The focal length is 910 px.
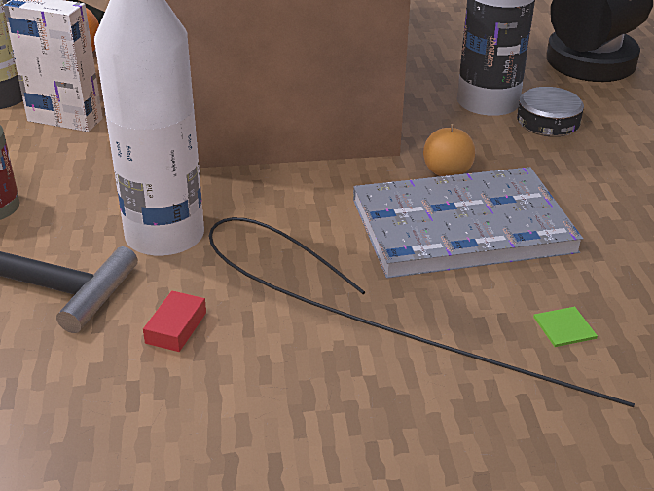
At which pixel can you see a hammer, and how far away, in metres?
(35, 273), 0.926 metres

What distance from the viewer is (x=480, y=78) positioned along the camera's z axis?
1221 mm

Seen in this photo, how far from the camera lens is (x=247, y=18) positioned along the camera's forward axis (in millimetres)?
1025

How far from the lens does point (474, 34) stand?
1.20 meters

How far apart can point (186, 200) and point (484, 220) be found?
0.33m

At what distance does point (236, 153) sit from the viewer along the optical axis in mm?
1126

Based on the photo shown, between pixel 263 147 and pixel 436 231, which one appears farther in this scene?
pixel 263 147

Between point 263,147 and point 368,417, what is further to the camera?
point 263,147

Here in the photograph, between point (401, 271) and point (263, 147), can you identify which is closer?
point (401, 271)

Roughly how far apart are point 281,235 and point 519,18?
436mm

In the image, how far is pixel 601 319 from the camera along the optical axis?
909 mm

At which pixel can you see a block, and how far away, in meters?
(174, 321), 0.872 meters

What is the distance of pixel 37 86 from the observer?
1.18 metres

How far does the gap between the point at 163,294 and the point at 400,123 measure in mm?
383

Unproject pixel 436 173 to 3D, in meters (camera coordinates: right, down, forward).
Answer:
(0.133, -0.087, 1.106)

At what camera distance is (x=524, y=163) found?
1.15 meters

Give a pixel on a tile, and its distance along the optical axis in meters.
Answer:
[564, 326], 0.893 meters

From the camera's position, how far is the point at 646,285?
3.123 feet

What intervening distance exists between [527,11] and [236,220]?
0.47 metres

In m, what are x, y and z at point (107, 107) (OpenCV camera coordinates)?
(-0.216, -0.136, 0.901)
